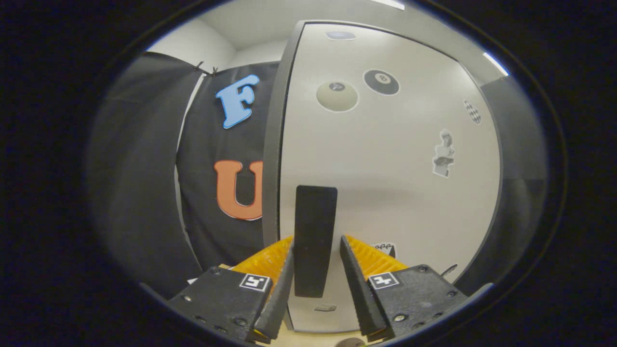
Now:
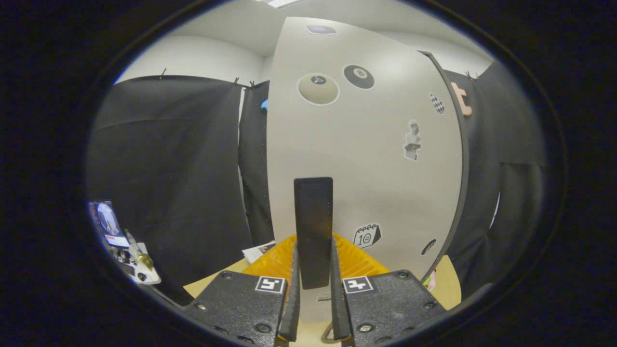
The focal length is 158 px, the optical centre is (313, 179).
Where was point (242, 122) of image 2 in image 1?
[190, 112]
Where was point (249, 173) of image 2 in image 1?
[189, 178]
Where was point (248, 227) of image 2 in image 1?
[190, 246]
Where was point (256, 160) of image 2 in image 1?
[198, 161]
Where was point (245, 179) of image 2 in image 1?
[184, 186]
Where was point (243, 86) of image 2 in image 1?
[203, 73]
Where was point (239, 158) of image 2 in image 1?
[179, 158]
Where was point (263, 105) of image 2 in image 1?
[218, 94]
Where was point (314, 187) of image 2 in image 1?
moved
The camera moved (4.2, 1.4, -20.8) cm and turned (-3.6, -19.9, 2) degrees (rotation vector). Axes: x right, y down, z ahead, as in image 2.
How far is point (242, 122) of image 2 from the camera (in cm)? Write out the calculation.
Same point in image 1: (190, 112)
Lens distortion: too large to triangulate
Estimated depth ≈ 107.4 cm
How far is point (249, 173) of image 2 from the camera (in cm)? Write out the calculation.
Same point in image 1: (189, 178)
Lens distortion: too large to triangulate
Estimated depth ≈ 106.5 cm
